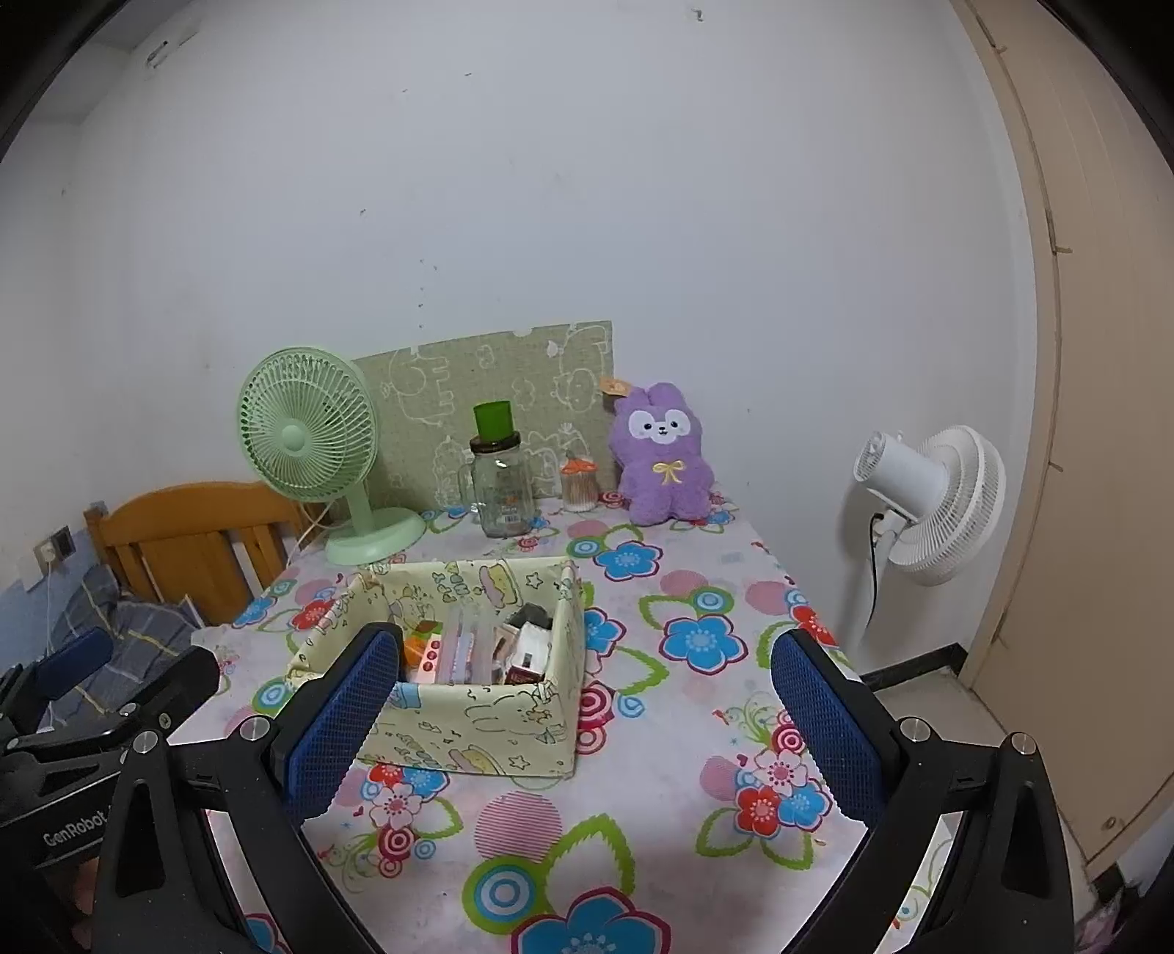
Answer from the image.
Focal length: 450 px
The estimated width of the purple plush rabbit is 12 centimetres.
Of the green desk fan seen at (303, 405) and the green lid, the one in front from the camera's view is the green desk fan.
